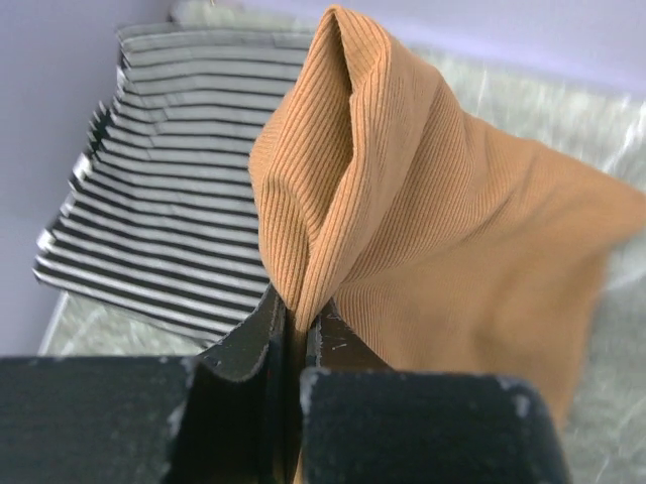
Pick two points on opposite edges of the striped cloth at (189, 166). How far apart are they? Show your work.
Actual size: about 20.2 cm
Endpoints: (134, 310), (242, 30)
Apparent size = sqrt((242 - 134)^2 + (310 - 30)^2) = 300 px
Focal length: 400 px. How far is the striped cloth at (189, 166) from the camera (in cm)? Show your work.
Distance = focal length * actual size / apparent size = 400 * 20.2 / 300 = 26.9 cm
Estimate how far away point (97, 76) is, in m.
0.340
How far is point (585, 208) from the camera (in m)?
0.196
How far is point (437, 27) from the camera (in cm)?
24.1
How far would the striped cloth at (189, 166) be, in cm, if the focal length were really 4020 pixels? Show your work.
Distance = focal length * actual size / apparent size = 4020 * 20.2 / 300 = 270.7 cm
